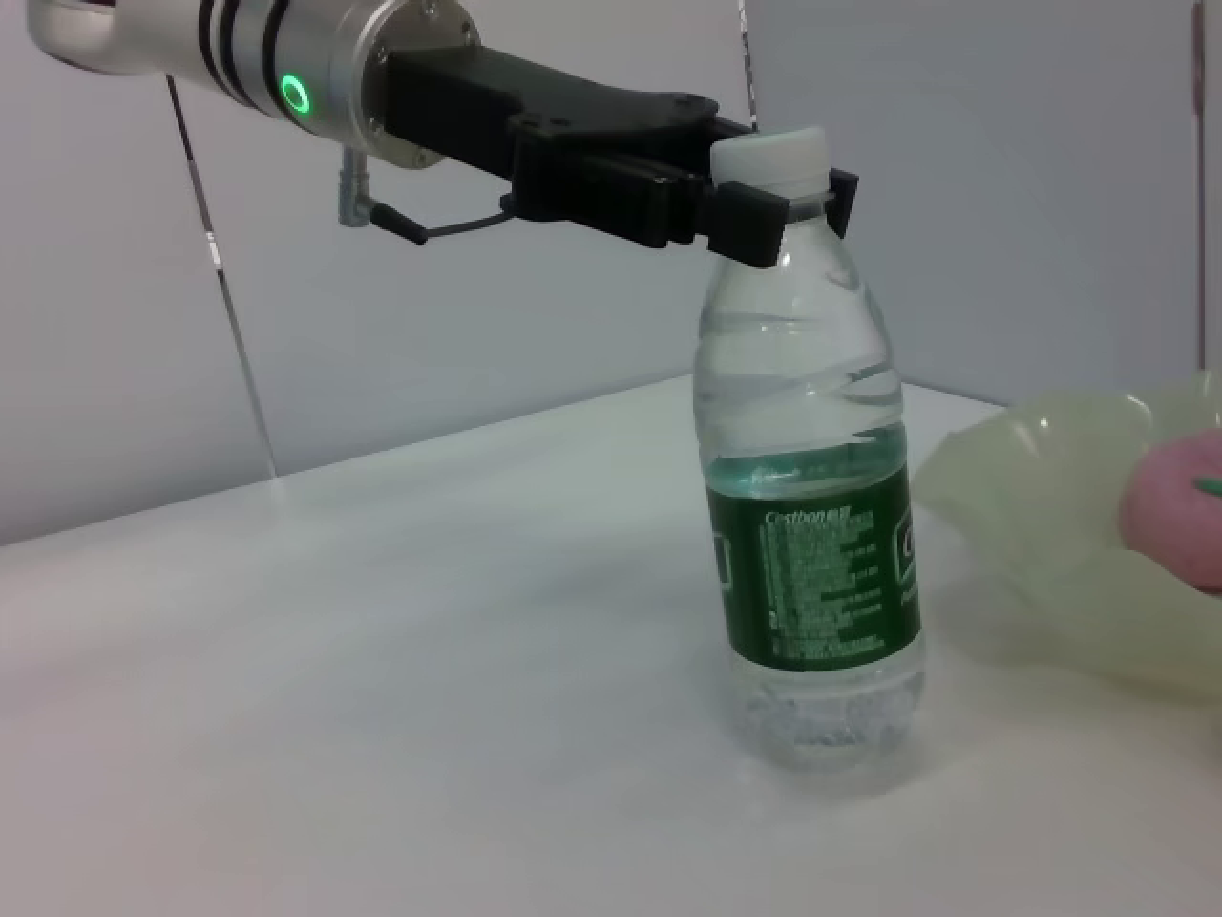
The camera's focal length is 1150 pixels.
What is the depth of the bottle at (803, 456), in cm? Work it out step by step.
Physical size ≈ 19.6 cm
Edge pixels: (771, 136), (836, 769)
Size in pixels = √((836 - 771)² + (769 - 136)²) = 636 px
Depth = focal length · physical size / size in pixels = 1150 · 19.6 / 636 = 35.4 cm
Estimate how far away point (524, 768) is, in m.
0.393
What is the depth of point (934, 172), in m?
0.698
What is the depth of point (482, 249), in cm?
81.5
